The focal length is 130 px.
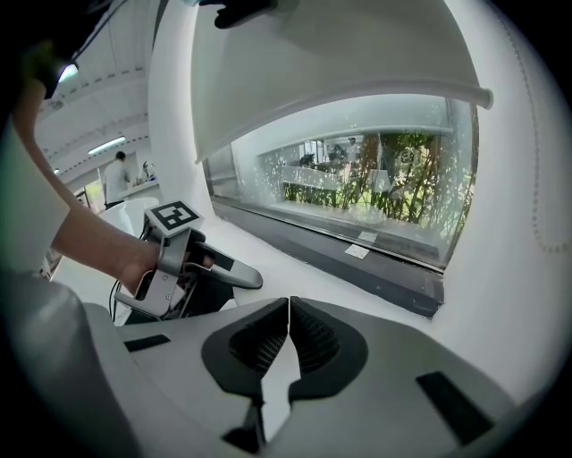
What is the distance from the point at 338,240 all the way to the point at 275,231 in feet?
0.518

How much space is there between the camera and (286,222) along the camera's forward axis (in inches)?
15.23

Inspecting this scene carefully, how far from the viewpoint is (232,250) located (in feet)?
1.247

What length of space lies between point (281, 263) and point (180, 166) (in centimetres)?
64.1

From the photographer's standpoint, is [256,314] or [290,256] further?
[290,256]

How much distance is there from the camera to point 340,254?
0.834 ft

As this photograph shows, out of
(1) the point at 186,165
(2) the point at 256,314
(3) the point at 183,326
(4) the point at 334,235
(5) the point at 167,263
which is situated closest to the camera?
(3) the point at 183,326

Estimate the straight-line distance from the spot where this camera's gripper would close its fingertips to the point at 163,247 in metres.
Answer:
0.136

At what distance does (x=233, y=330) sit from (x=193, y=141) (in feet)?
2.475

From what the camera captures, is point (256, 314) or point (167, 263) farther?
point (167, 263)

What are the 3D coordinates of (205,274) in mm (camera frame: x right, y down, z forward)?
(-108, 59, 157)

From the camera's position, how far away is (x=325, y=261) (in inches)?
10.30

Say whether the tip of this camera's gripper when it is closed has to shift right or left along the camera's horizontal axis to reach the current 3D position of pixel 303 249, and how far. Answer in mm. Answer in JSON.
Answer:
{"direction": "right", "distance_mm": 43}

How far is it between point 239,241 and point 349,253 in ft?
1.063

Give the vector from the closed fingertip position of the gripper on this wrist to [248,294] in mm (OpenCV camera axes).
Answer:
(-46, 39, 68)

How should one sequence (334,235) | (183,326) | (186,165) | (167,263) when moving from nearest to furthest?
(183,326), (167,263), (334,235), (186,165)

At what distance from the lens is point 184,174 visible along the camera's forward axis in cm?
52.7

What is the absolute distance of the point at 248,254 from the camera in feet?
1.169

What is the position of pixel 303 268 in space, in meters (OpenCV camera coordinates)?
(0.036, 0.086, 0.287)

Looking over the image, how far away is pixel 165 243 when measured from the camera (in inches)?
4.92

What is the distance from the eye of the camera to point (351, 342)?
4.6 centimetres

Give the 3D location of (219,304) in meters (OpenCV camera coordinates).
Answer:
(-0.094, 0.104, 0.162)

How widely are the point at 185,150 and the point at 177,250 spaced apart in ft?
2.059

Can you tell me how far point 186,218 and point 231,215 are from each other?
0.426 metres

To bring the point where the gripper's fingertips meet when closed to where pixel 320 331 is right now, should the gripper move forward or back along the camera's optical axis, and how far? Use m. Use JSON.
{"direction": "back", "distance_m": 0.042}

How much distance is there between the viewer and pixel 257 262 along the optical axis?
1.056 ft

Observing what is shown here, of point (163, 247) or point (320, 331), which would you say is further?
point (163, 247)
